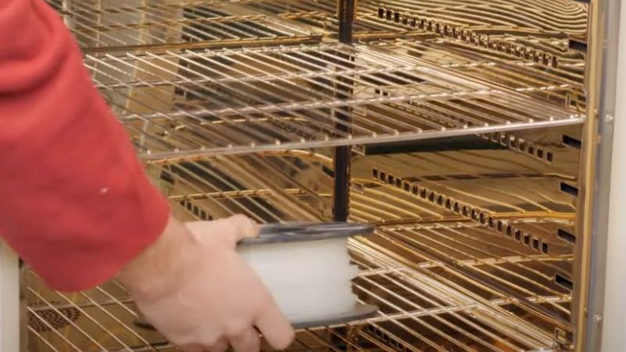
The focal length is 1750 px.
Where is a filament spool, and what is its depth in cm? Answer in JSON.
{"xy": [306, 271], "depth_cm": 145.7}
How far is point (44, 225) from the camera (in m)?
1.191
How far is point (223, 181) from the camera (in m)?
1.962
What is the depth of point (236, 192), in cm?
196.2
